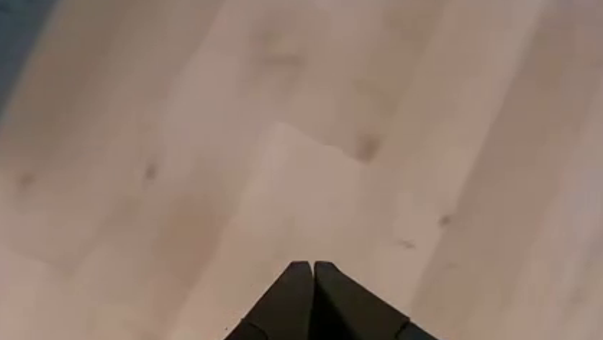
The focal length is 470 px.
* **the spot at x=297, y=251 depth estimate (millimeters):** 204
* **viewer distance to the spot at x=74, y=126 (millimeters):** 190
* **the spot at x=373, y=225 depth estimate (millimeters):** 213
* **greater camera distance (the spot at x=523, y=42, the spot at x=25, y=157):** spot at x=523, y=42
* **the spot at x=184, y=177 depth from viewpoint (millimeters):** 197
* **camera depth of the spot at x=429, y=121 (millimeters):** 225
